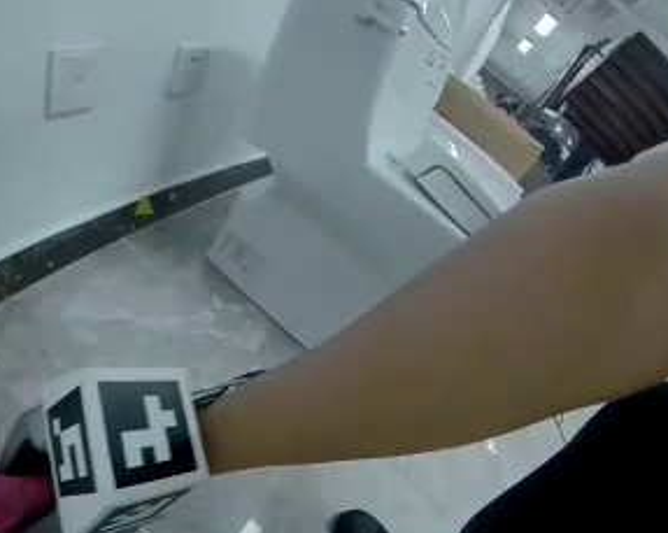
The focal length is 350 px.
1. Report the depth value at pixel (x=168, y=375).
16.2 centimeters.
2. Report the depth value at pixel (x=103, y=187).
56.1 centimeters.
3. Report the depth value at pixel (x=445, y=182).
54.2 centimeters.
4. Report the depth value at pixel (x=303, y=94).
55.2 centimeters.
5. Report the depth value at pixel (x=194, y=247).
80.8 centimeters.
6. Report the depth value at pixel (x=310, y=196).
61.3 centimeters.
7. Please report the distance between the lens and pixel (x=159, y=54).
50.9 centimeters.
